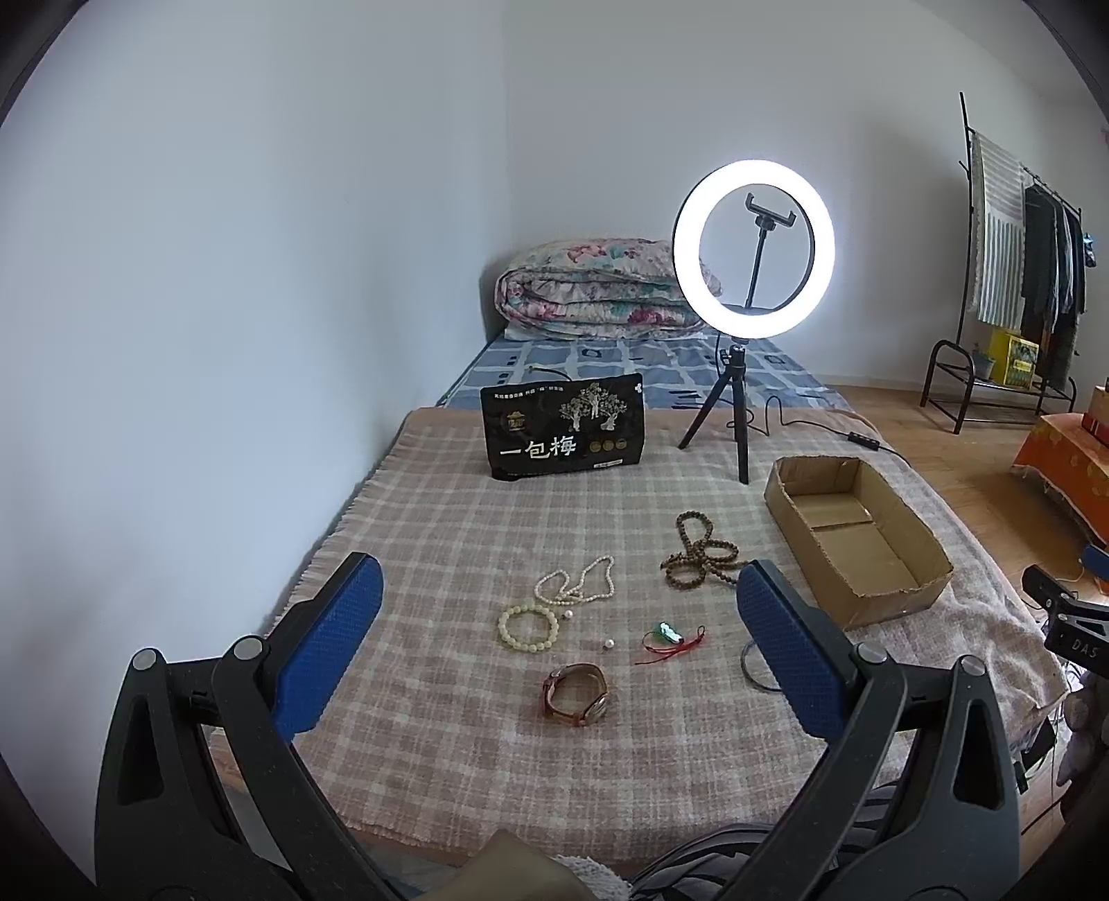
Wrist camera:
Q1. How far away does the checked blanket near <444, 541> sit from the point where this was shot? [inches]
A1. 20 in.

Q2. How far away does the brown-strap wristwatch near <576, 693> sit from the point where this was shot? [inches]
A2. 13 in.

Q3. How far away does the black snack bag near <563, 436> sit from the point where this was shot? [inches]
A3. 25 in.

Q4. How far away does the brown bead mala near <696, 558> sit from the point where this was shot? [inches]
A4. 18 in.

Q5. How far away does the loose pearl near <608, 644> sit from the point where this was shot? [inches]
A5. 15 in.

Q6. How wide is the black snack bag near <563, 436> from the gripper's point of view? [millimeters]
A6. 141 mm.

